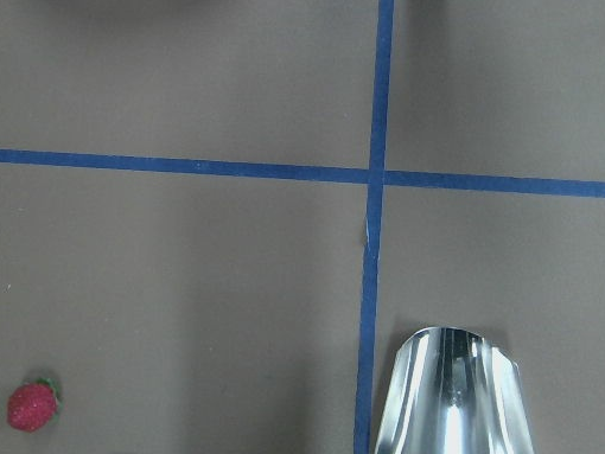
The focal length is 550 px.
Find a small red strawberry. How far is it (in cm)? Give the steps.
Position in the image: (34, 403)
Edge pixels: (16, 389), (47, 420)
Size in pixels = √((47 − 16)² + (420 − 389)²) = 44 px
True size ≈ 3.0 cm
Distance from the camera = focal length × true size / size in pixels = 550 × 3.0 / 44 = 37.5 cm
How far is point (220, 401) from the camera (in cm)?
37.1
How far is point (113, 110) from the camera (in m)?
0.402
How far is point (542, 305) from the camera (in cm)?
34.5
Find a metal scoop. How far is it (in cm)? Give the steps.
Position in the image: (453, 400)
Edge pixels: (389, 390), (520, 390)
Size in pixels = 520 − 389 = 131 px
True size ≈ 7.7 cm
Distance from the camera = focal length × true size / size in pixels = 550 × 7.7 / 131 = 32.3 cm
